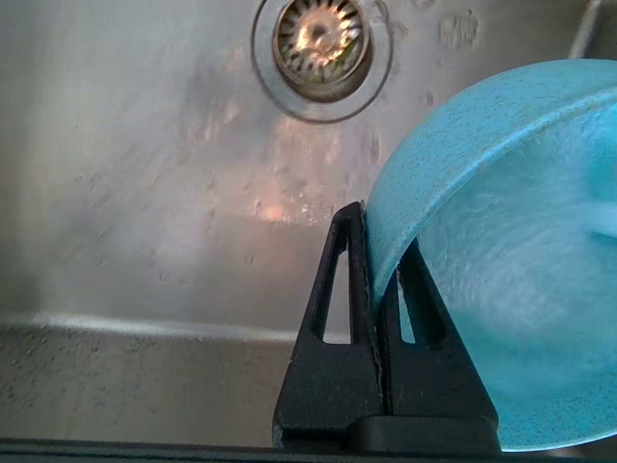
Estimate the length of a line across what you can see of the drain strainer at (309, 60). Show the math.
True size ≈ 11.1 cm
Endpoints: (254, 60), (390, 60)
Apparent size = 390 − 254 = 136 px
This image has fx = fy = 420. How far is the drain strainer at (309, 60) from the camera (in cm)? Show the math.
Distance = focal length × true size / apparent size = 420 × 11.1 / 136 = 34.3 cm
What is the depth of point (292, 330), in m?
0.406
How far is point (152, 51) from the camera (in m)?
0.295
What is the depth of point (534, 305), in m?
0.153
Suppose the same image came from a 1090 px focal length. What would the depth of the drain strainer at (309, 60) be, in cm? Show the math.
Distance = focal length × true size / apparent size = 1090 × 11.1 / 136 = 89.0 cm
